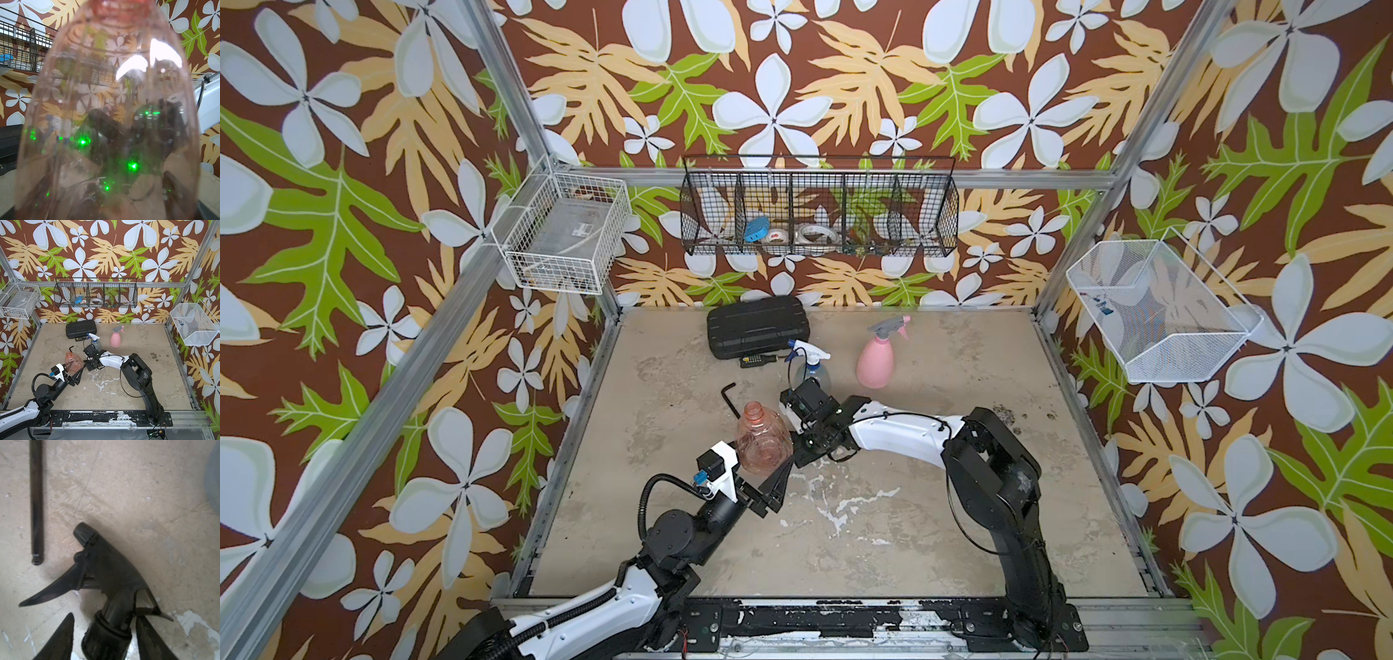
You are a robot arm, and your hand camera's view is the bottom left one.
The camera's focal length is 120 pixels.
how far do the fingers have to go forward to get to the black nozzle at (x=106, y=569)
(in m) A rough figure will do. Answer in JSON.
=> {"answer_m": 0.01}
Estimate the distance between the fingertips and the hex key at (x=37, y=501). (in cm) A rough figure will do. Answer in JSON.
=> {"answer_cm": 11}
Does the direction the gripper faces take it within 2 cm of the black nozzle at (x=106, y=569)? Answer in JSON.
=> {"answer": false}
